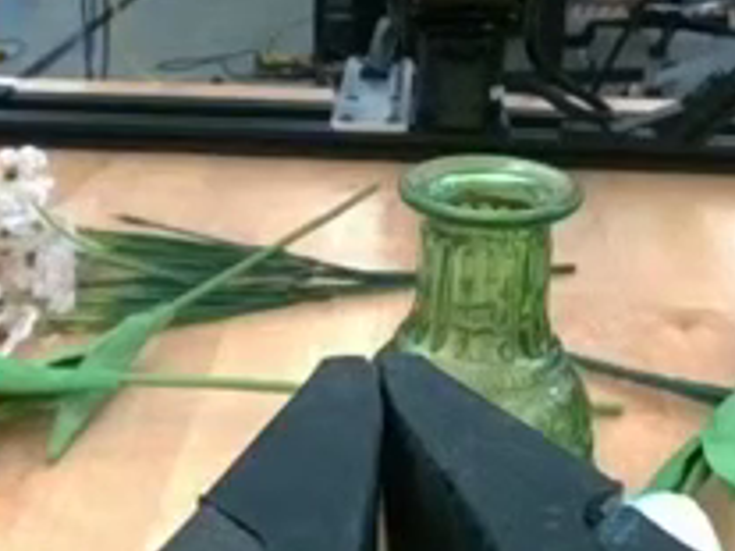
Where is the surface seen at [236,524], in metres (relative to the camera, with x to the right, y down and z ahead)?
(-0.008, 0.015, 0.072)

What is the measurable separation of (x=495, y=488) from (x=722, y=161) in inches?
27.99

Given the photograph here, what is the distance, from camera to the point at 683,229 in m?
0.659

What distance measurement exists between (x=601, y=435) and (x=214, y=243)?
0.215 metres

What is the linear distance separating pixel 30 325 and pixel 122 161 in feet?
0.827

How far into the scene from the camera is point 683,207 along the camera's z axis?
0.689m

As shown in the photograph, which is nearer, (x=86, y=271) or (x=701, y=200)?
(x=86, y=271)

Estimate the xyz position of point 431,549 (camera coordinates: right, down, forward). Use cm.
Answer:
(0.4, 2.0, 8.7)

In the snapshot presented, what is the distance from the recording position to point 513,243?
1.002 ft

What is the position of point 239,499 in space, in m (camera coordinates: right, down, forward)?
(-0.008, 0.014, 0.075)

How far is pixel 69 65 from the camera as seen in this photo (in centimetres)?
410.7

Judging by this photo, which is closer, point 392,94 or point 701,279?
point 701,279

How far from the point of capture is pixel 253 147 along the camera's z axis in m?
0.758

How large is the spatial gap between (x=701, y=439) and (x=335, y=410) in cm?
36.3

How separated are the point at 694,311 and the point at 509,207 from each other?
0.276 meters

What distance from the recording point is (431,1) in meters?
0.717

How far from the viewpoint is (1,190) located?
0.523 m

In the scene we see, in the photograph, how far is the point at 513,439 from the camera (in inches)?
3.37

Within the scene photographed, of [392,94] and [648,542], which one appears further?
[392,94]

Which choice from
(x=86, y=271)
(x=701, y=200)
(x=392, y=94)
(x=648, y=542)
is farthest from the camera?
(x=392, y=94)

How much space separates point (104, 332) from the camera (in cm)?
51.7

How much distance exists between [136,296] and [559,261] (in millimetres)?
221

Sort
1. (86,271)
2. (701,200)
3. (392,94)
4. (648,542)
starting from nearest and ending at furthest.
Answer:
(648,542), (86,271), (701,200), (392,94)
